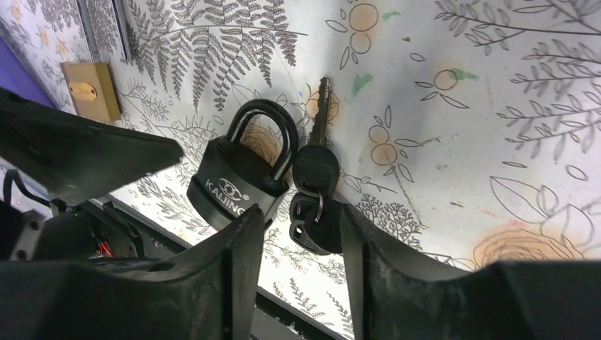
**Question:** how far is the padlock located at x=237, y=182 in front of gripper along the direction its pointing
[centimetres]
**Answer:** 2.3 centimetres

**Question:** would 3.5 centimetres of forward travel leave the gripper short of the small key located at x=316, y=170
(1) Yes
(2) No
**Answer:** (2) No

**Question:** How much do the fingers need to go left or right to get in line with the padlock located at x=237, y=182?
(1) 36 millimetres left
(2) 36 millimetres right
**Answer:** (1) 36 millimetres left

